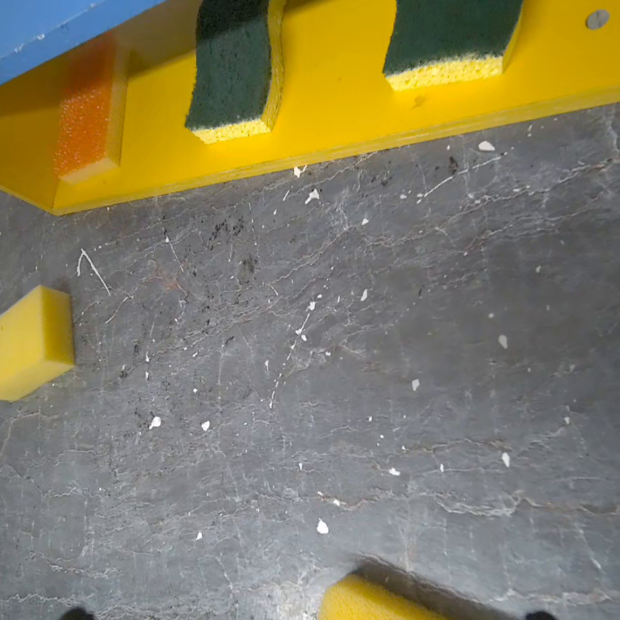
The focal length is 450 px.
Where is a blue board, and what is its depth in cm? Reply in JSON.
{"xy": [26, 15], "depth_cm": 23.9}
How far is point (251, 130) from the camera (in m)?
0.320
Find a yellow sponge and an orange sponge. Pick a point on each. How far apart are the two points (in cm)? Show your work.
Yellow sponge: at (31, 334), depth ≈ 40.5 cm
Orange sponge: at (89, 146), depth ≈ 39.9 cm
Difference across the image ≈ 16.4 cm
Depth difference = 40.5 − 39.9 = 0.6 cm
Straight-line distance = √(difference across the image² + depth difference²) = √(16.4² + 0.6²) = 16.4 cm
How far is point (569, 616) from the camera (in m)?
0.206
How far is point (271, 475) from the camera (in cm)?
29.5
